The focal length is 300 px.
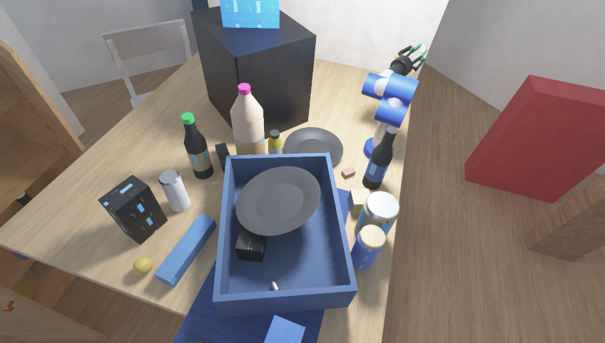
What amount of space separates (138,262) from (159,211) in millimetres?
136

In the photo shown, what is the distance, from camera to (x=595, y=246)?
1.630m

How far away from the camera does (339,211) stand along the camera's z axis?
74.7cm

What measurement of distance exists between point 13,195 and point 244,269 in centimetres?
108.5

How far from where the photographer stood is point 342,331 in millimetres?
681

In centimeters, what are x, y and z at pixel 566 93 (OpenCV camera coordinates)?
(139.4, -41.3, 156.4)

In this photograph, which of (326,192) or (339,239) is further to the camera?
(326,192)

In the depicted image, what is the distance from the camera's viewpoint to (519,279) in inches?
66.62

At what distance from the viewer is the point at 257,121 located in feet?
2.590

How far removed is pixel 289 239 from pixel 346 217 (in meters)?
0.185

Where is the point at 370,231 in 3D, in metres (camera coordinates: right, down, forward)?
(0.162, 0.142, 0.703)

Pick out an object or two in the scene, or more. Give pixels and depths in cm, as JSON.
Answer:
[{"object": "bottle", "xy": [196, 148], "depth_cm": 83.3}, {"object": "box", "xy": [134, 209], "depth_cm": 70.6}, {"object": "jar", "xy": [378, 212], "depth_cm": 71.5}, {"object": "ball", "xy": [142, 266], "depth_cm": 70.9}]

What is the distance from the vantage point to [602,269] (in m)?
1.764

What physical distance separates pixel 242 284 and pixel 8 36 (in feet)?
6.539

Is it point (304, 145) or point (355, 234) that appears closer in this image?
point (355, 234)

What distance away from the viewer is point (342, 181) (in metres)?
0.964

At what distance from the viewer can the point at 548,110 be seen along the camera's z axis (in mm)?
1612

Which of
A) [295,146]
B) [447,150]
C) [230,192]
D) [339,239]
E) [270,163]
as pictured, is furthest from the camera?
[447,150]
